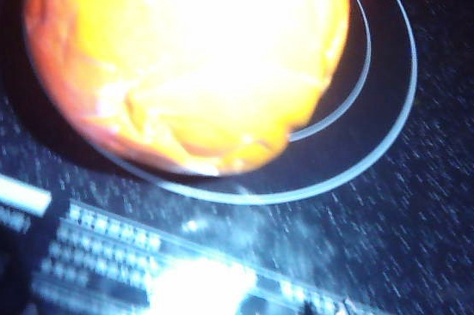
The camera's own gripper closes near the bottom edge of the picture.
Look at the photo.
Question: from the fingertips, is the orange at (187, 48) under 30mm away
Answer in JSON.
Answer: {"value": false}

